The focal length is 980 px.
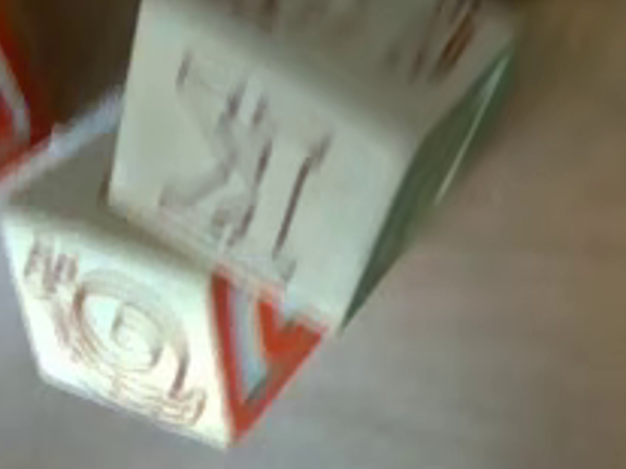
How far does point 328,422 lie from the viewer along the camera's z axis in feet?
0.559

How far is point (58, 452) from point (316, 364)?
81 mm

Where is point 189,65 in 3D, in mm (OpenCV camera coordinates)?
(-12, -17, 99)

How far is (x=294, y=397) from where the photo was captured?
0.563 feet

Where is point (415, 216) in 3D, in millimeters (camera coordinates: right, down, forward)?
(12, -2, 111)

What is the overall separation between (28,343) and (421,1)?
4.96 inches

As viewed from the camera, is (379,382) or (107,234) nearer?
(107,234)

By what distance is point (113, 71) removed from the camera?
150 mm

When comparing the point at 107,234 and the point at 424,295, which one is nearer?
the point at 107,234

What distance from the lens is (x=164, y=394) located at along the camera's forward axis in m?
0.128

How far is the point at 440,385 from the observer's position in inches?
5.97

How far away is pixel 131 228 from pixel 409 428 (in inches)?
2.51

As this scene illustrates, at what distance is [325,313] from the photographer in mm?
107

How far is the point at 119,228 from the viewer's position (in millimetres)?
120

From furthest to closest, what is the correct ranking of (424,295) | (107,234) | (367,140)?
(424,295) > (107,234) > (367,140)

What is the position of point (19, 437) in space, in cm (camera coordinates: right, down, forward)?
(-6.0, 4.2, 22.6)

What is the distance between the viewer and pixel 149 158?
10.9 centimetres

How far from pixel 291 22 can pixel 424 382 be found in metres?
0.073

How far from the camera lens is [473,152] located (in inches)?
4.90

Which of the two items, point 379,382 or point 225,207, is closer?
point 225,207

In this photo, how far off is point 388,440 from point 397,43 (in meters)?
0.085

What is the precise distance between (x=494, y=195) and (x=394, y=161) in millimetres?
39

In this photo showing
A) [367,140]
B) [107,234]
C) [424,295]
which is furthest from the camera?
[424,295]
